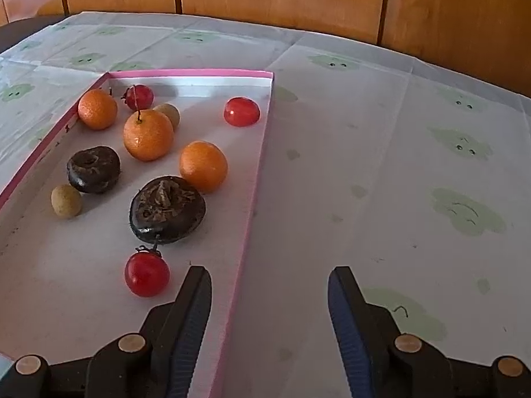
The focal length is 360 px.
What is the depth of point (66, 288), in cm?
19.0
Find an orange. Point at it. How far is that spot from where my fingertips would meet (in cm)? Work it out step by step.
Where the fingertips would meet: pixel (272, 278), depth: about 12.9 cm
Orange: pixel (204, 164), depth: about 23.5 cm
Forward = object depth - fingertip depth = 23.5 - 12.9 = 10.6 cm
Right of the fingertips: about -4.5 cm
Down from the fingertips: about -4.7 cm
Straight-line distance = sqrt(forward^2 + right^2 + down^2) = sqrt(10.6^2 + (-4.5)^2 + (-4.7)^2) = 12.4 cm
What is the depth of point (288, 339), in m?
0.18
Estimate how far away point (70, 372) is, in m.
0.07
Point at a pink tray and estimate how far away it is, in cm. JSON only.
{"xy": [46, 289], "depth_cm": 18.8}
